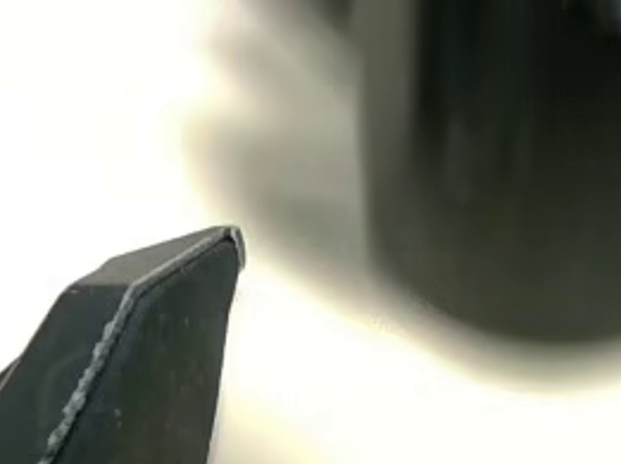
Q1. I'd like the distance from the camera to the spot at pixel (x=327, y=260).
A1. 12.1 centimeters.

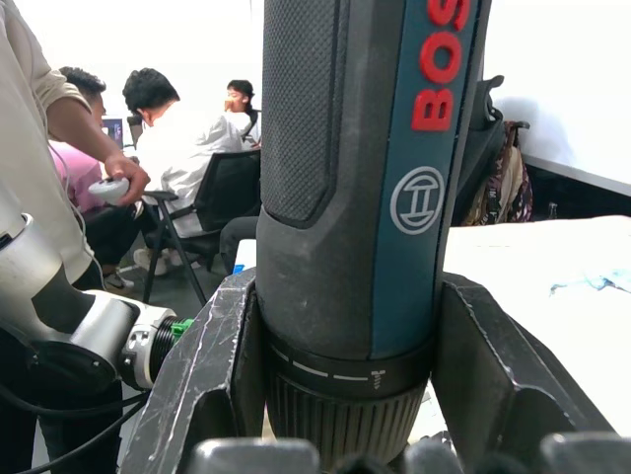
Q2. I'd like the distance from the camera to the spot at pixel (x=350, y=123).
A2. 5.8 centimeters.

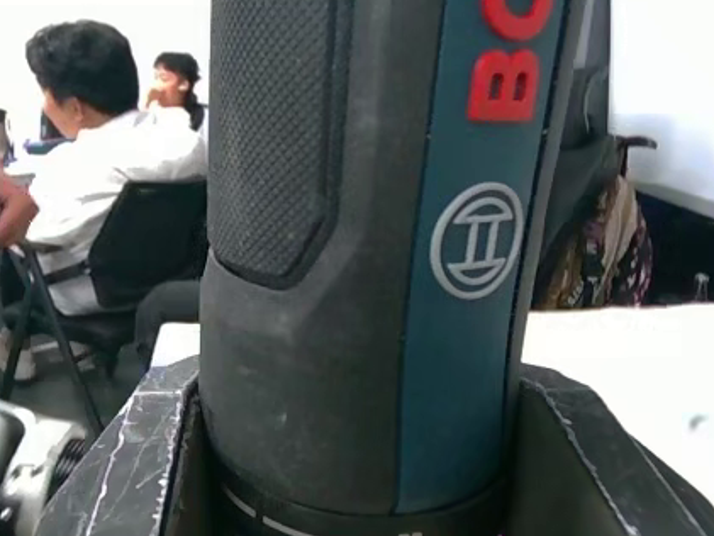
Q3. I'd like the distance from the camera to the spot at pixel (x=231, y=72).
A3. 6.4 centimeters.

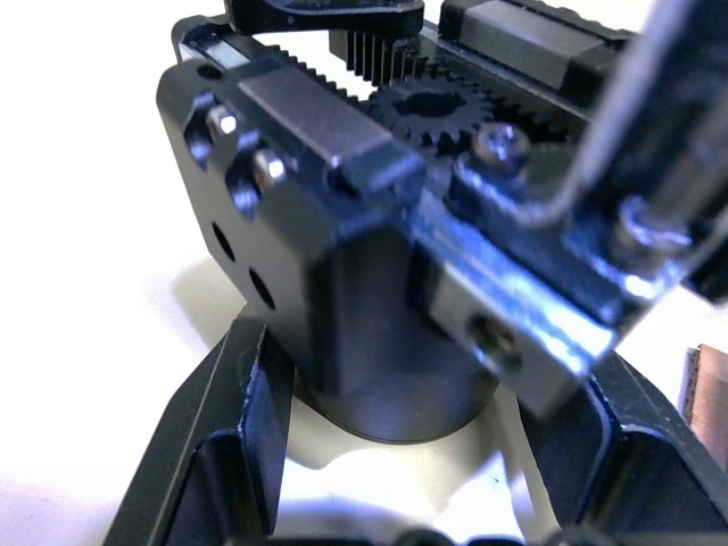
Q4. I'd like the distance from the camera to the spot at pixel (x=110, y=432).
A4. 9.0 centimeters.

